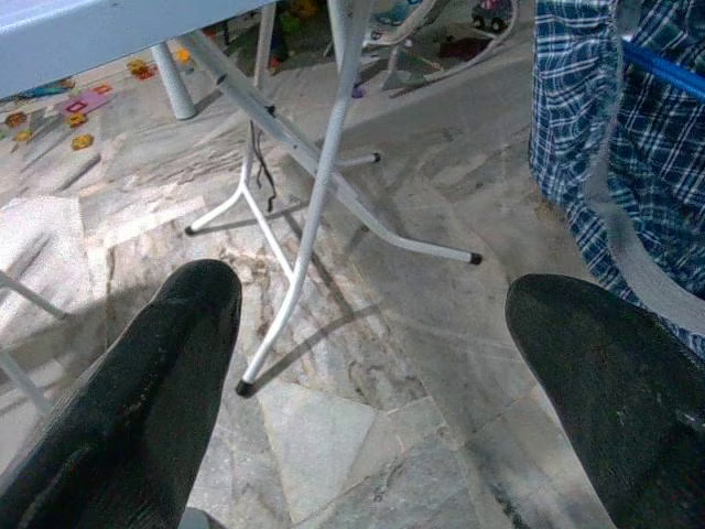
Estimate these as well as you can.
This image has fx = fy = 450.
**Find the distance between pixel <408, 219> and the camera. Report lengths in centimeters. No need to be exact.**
115 cm

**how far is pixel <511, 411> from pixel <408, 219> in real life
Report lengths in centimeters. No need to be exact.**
54 cm

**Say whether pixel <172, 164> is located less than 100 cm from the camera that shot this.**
no

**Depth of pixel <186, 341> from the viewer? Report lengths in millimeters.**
70 mm

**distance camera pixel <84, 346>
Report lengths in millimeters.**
1038 mm

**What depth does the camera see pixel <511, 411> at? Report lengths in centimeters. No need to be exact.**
80 cm

